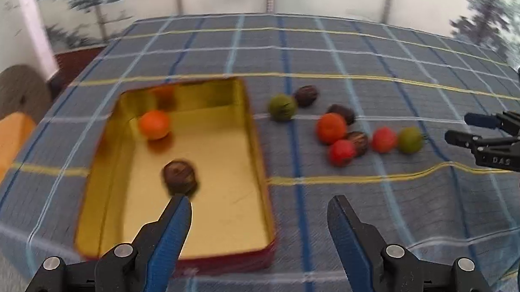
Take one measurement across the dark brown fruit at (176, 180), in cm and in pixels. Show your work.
Real span ≈ 3.6 cm
Edge pixels: (163, 184), (196, 174)
Apparent span = sqrt((196 - 163)^2 + (184 - 174)^2) = 34 px
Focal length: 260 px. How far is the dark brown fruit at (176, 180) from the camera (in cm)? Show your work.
Distance = focal length * real span / apparent span = 260 * 3.6 / 34 = 27.5 cm
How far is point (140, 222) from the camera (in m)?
0.24
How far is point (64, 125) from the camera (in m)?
0.35
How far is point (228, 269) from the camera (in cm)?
19.7
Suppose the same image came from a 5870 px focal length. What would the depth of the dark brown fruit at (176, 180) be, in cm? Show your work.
Distance = focal length * real span / apparent span = 5870 * 3.6 / 34 = 621.5 cm
